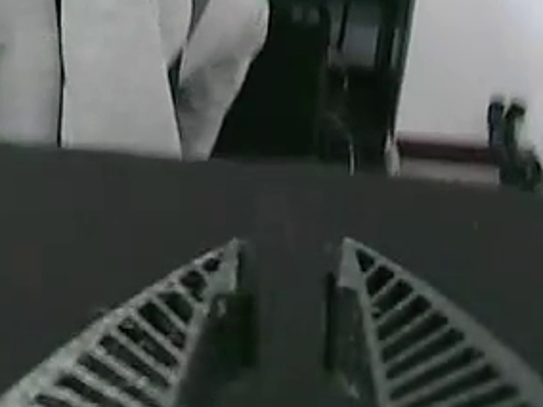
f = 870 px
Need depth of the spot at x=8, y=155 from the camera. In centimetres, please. The depth is 55.8 cm.
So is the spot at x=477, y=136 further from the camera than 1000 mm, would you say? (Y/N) Y
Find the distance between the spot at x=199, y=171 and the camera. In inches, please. 21.7 in from the camera.
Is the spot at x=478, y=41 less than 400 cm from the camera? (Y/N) Y
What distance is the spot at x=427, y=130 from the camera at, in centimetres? It's about 222.4 cm away.
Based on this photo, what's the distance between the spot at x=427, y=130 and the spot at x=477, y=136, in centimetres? ~14.5 cm
